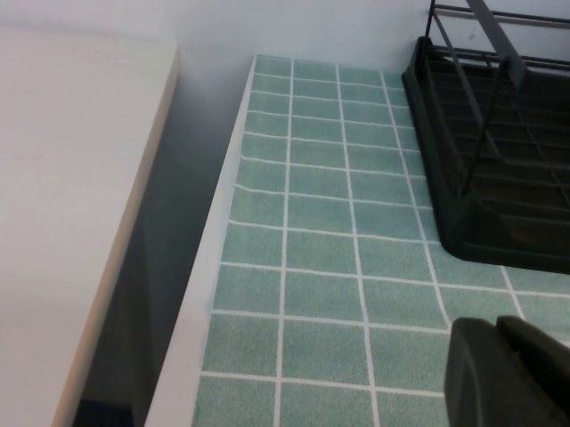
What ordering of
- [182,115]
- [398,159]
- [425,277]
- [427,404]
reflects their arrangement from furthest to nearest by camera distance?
[182,115], [398,159], [425,277], [427,404]

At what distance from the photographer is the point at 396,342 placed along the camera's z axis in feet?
1.25

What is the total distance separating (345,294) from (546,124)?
35.9cm

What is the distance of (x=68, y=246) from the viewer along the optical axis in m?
0.41

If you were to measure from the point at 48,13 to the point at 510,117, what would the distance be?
0.56 metres

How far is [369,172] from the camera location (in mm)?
541

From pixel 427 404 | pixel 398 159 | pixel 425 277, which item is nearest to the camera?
pixel 427 404

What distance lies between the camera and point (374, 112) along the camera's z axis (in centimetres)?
63.6

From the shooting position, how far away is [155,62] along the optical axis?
2.188 ft

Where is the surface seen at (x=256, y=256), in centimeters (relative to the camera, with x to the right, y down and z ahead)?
(-2.4, 3.0, 43.1)

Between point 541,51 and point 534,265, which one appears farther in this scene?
point 541,51

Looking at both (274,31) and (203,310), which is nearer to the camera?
(203,310)

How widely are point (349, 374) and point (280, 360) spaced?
46mm

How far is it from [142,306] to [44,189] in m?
0.44

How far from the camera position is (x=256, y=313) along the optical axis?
387mm

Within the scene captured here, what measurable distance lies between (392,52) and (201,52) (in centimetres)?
24.0

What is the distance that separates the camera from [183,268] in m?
0.91

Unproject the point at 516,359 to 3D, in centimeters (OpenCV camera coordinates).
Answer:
(3.9, 2.4, 9.3)

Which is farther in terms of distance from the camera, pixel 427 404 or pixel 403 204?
pixel 403 204

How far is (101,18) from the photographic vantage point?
0.67 metres

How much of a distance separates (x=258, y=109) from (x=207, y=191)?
0.24 m

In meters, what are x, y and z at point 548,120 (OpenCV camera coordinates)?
(0.298, -0.113, 0.625)

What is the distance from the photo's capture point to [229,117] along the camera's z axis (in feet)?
2.44
